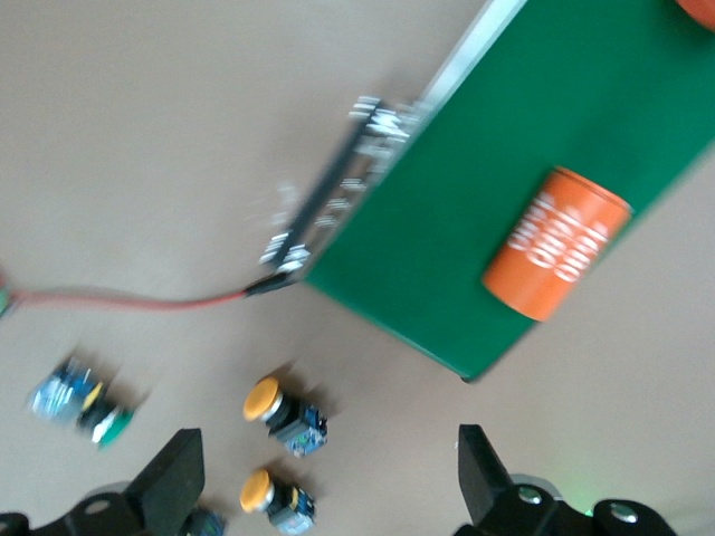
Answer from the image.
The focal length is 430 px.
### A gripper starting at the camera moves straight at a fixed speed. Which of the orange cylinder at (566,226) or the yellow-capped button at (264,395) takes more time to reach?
the yellow-capped button

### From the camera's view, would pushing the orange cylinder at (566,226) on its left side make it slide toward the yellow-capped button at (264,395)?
no

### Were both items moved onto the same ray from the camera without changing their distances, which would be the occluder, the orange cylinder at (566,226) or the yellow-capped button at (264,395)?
the orange cylinder

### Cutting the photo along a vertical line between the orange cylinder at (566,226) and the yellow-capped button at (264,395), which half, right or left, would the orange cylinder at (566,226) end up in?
right

